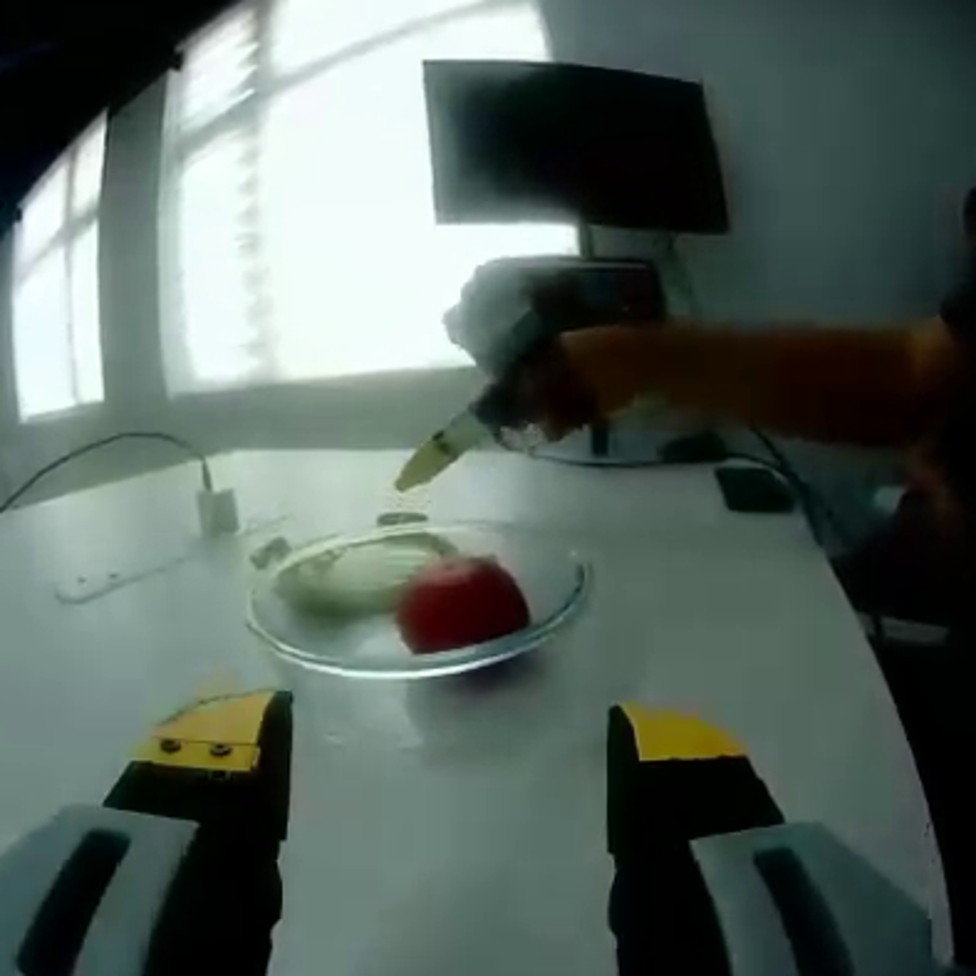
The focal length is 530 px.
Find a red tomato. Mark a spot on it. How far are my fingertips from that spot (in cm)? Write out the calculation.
Where the fingertips would meet: at (429, 689), depth ≈ 12.4 cm
Red tomato: at (461, 600), depth ≈ 25.6 cm
Forward = object depth - fingertip depth = 25.6 - 12.4 = 13.2 cm
Right of the fingertips ≈ 1.4 cm
Down from the fingertips ≈ 0.6 cm
Straight-line distance = √(forward² + right² + down²) = √(13.2² + 1.4² + 0.6²) = 13.3 cm
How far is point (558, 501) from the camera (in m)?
0.618
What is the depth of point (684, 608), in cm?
32.0
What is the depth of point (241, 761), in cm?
7.9
